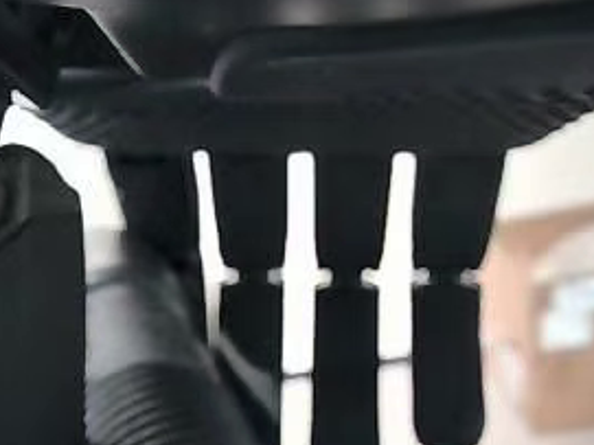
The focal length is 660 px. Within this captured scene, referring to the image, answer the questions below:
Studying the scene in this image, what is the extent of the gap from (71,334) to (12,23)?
30 mm

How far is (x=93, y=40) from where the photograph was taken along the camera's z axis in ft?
0.231

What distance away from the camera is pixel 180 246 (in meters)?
0.116

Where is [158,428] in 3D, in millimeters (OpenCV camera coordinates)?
(-18, 26, 81)

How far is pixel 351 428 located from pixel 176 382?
0.048 metres

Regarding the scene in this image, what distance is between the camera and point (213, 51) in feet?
0.207

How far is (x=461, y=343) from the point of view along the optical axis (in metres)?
0.127

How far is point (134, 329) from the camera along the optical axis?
9.6cm

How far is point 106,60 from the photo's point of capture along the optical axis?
72 mm

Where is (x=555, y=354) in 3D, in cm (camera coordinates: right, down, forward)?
(40.4, 20.6, 103.3)

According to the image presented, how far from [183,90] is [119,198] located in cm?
4.6

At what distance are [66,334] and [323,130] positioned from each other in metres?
0.037

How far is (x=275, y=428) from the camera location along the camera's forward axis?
0.102m

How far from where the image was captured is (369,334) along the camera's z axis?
0.126 meters

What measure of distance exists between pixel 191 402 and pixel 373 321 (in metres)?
0.050

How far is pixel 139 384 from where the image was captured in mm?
87

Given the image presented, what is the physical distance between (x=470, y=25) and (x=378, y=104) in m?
0.018

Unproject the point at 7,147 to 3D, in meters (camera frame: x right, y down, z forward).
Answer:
(-0.028, -0.007, 0.065)
